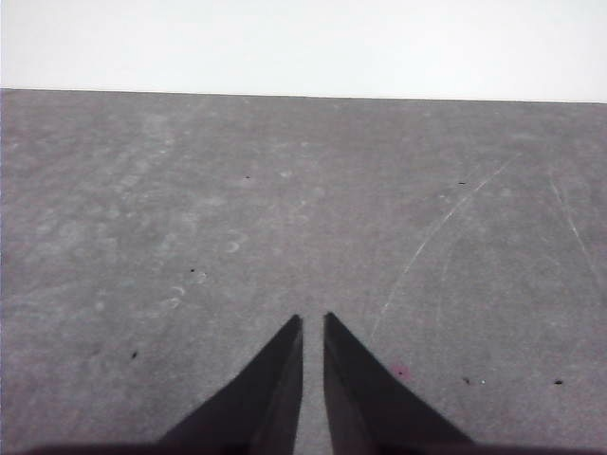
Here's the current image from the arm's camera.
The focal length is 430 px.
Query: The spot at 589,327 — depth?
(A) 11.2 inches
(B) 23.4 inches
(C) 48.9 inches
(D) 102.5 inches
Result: A
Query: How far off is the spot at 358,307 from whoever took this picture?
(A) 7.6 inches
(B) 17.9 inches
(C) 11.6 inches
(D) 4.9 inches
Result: C
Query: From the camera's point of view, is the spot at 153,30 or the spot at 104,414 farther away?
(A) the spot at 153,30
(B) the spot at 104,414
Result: A
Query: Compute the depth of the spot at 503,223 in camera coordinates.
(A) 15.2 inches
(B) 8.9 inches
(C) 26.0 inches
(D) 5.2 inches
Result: A
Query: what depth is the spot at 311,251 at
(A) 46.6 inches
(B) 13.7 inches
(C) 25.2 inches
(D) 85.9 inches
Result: B
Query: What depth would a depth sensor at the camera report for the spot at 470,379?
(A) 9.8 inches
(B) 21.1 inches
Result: A
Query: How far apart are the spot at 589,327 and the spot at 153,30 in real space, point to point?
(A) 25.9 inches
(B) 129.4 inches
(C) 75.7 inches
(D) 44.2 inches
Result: A
